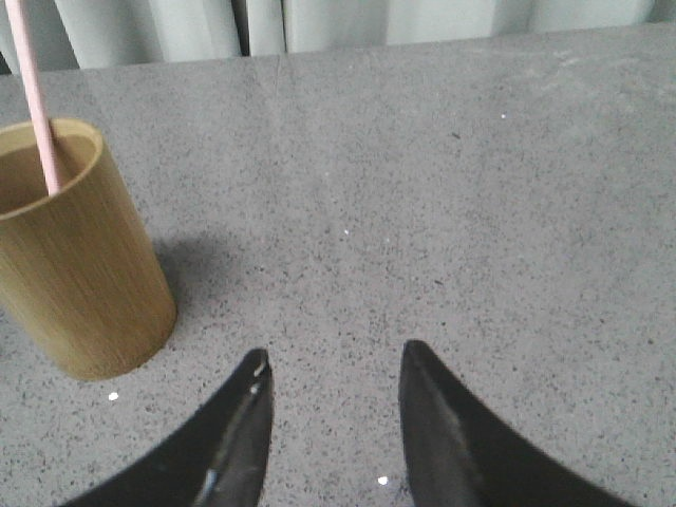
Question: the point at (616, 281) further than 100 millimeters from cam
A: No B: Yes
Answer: B: Yes

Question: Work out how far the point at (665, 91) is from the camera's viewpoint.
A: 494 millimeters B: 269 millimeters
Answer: A: 494 millimeters

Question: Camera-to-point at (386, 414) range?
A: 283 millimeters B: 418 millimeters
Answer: A: 283 millimeters

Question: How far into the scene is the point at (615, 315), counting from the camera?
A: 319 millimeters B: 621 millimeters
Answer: A: 319 millimeters

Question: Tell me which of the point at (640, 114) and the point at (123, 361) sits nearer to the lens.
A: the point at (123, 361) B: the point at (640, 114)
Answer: A: the point at (123, 361)

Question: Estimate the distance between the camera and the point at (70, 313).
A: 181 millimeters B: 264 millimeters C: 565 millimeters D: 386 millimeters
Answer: B: 264 millimeters

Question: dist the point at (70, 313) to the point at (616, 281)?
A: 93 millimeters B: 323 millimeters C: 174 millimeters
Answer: B: 323 millimeters

